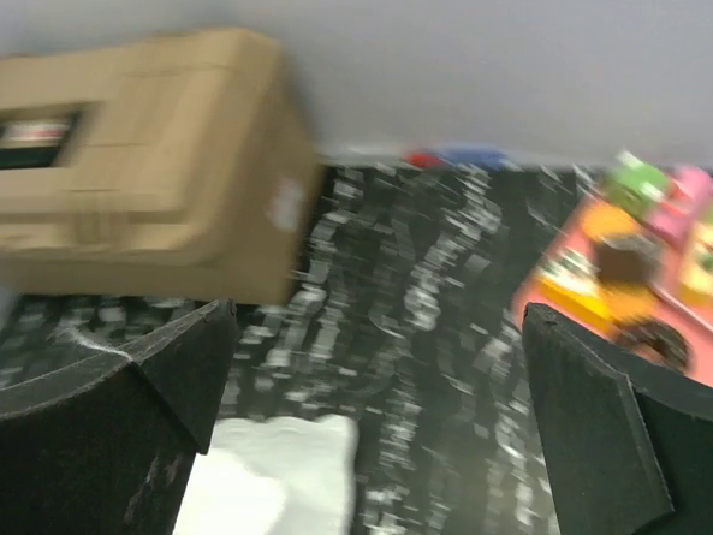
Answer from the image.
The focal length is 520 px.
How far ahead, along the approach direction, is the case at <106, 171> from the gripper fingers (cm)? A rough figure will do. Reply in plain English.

The gripper's remaining advance to be level with the case at <106, 171> is 24 centimetres.

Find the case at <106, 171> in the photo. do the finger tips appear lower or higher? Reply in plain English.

The finger tips are lower in the photo.

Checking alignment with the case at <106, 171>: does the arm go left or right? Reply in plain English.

The side of the gripper that the case at <106, 171> is on is the left.

